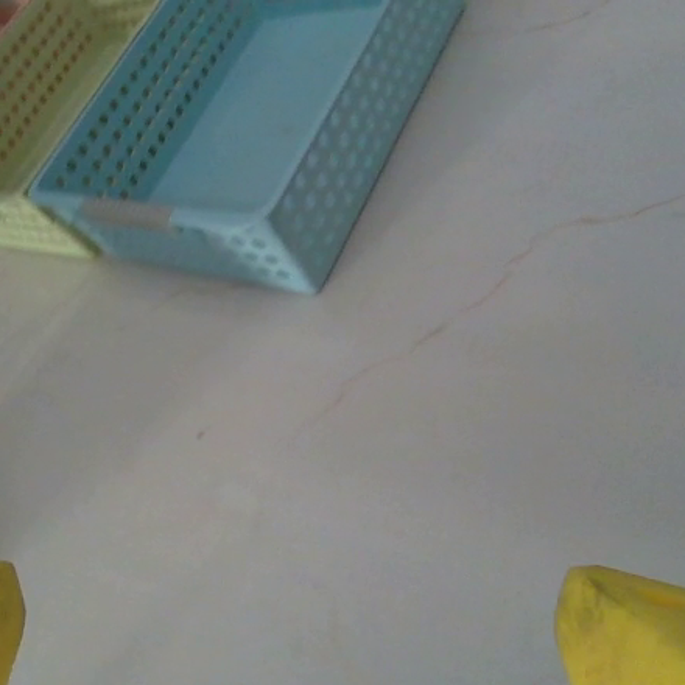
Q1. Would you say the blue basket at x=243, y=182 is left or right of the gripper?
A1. Left.

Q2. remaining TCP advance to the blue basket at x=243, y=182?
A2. 15.5 inches.

